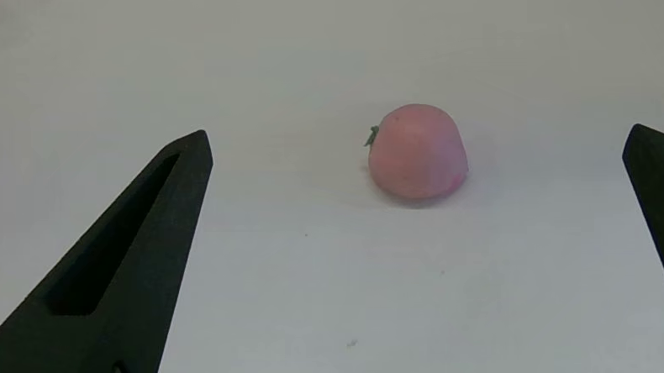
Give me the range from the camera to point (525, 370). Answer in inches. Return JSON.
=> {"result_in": 10.3}
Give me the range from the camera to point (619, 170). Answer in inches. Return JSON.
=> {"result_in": 13.5}
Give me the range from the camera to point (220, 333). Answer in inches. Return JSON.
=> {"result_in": 11.2}
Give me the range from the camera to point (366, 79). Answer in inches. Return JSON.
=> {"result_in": 16.6}
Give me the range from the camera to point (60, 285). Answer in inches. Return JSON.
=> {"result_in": 3.3}
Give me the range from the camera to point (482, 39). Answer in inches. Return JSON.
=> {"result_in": 17.8}
